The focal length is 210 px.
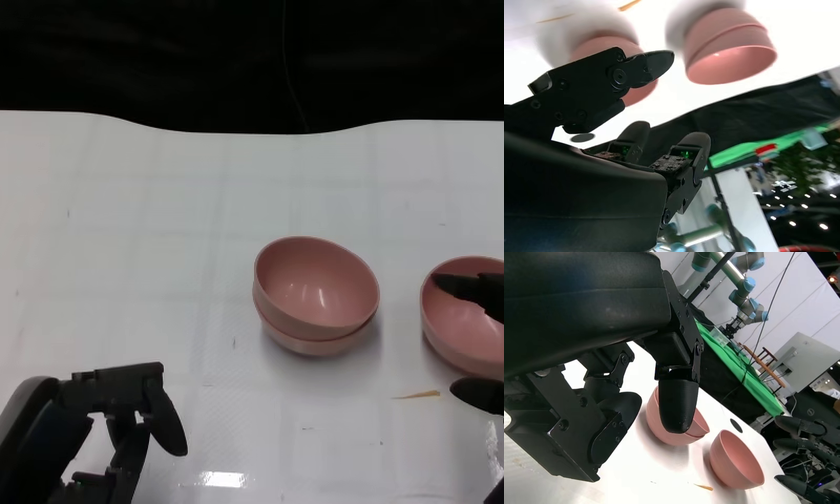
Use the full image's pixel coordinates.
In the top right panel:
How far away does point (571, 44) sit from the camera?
9.35 inches

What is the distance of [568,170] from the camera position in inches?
2.31

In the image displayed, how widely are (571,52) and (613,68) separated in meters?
0.20

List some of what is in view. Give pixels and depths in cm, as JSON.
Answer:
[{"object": "single pink bowl", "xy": [593, 47], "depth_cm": 24.0}]

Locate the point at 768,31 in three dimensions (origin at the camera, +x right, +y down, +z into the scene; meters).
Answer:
(0.163, -0.163, 0.350)

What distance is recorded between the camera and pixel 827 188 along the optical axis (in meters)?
3.93

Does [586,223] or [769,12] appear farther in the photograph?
[769,12]

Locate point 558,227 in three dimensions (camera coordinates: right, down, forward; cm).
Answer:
(-3.1, 2.7, 5.6)

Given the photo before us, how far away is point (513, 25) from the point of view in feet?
0.64

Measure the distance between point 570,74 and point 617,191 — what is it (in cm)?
4.7

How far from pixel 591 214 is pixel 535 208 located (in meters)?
0.02

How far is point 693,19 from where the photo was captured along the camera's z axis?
267 mm

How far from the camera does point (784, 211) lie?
428.5cm

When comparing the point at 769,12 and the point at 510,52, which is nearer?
the point at 510,52

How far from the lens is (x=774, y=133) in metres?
0.91

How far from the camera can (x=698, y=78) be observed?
31.8 centimetres

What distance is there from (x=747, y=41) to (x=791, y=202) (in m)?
4.94

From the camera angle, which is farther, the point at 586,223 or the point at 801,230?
the point at 801,230
